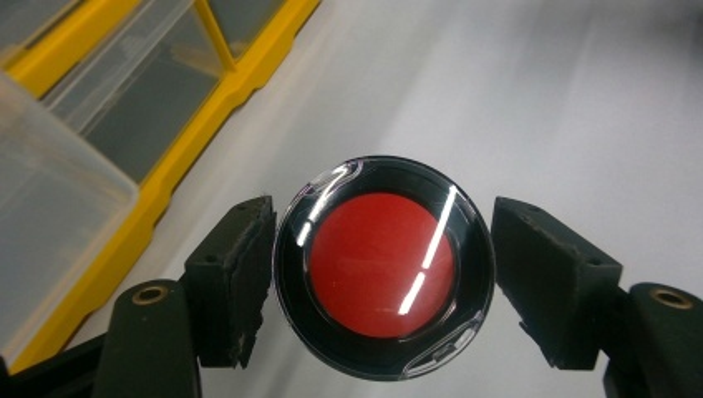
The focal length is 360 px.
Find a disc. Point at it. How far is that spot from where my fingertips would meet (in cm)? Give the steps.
Where the fingertips would meet: pixel (382, 223), depth ≈ 11.4 cm
Disc: pixel (382, 267), depth ≈ 8.3 cm
Forward = object depth - fingertip depth = 8.3 - 11.4 = -3.1 cm
Right of the fingertips ≈ -0.3 cm
Down from the fingertips ≈ 0.8 cm
Total distance = sqrt(forward^2 + right^2 + down^2) = sqrt((-3.1)^2 + (-0.3)^2 + 0.8^2) = 3.2 cm
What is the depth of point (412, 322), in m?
0.080
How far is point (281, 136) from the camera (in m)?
0.273
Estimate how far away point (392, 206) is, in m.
0.088
